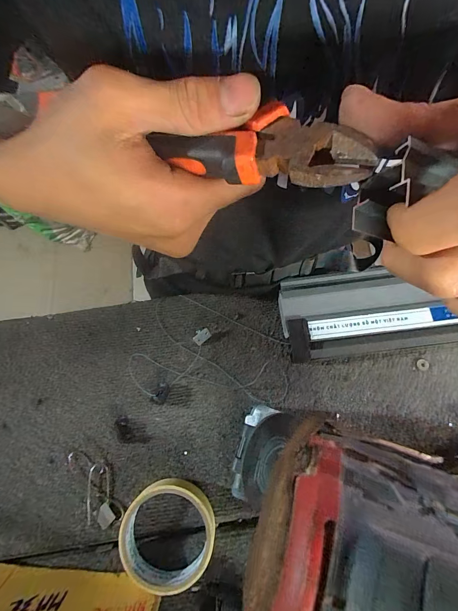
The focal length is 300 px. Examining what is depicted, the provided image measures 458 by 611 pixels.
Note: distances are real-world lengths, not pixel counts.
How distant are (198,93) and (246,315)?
275 mm

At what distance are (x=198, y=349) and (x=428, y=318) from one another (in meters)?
0.273

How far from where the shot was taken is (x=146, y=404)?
1.122 feet

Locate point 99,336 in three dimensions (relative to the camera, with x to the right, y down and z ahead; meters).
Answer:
(-0.163, 0.039, 0.374)

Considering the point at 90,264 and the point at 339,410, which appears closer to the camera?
the point at 339,410

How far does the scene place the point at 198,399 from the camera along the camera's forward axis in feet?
1.129

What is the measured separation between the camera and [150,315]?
38.0cm

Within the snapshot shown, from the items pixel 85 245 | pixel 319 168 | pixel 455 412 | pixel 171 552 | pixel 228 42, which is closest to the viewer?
pixel 319 168

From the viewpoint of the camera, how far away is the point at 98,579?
0.932 feet

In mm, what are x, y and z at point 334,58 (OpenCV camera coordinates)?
(57, -133, 161)

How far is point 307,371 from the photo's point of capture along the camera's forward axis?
13.86 inches

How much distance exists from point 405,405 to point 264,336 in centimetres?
17.5

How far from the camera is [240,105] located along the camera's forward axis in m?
0.125

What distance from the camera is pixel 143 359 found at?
36.2cm

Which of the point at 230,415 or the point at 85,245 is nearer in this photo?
the point at 230,415

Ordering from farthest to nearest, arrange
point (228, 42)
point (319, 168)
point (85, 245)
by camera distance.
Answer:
point (85, 245) → point (228, 42) → point (319, 168)

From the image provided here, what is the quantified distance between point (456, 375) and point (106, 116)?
41.9cm

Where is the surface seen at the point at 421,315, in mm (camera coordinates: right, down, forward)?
(226, 11, 349)

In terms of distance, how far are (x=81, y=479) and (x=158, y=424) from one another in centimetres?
9.5

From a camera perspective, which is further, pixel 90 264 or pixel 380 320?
pixel 90 264

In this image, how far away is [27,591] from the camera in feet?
0.877

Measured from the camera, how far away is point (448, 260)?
0.100 m

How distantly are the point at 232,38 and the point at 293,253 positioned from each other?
0.187 m
